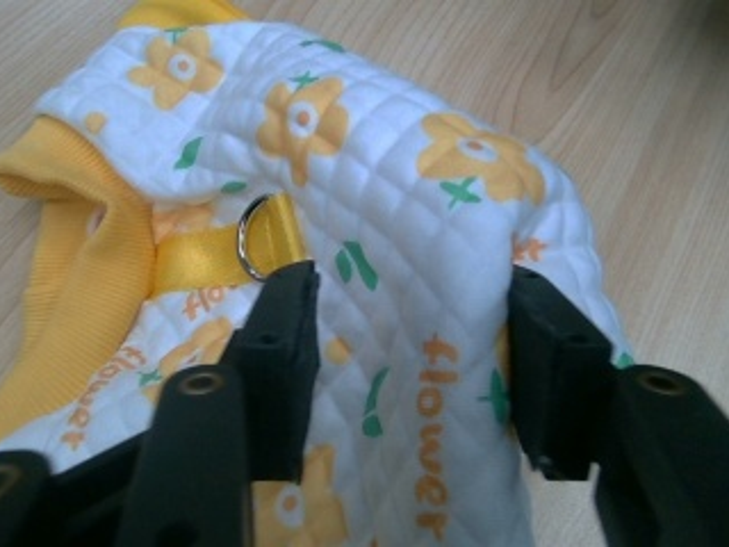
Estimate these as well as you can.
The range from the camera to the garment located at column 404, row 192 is 9.3 cm.
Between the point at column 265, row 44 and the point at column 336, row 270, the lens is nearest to the point at column 336, row 270.
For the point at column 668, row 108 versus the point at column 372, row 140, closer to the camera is the point at column 372, row 140.
